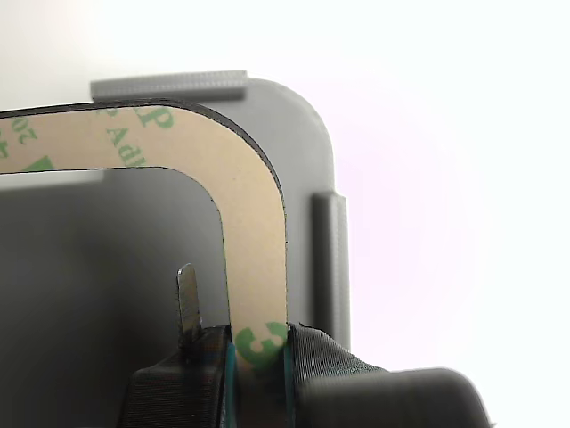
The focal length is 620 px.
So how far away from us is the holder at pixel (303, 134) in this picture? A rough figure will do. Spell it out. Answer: Twenty-three centimetres.
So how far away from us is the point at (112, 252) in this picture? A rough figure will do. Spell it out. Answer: Twenty-two centimetres.
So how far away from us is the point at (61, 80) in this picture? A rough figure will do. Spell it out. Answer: Twenty-six centimetres.
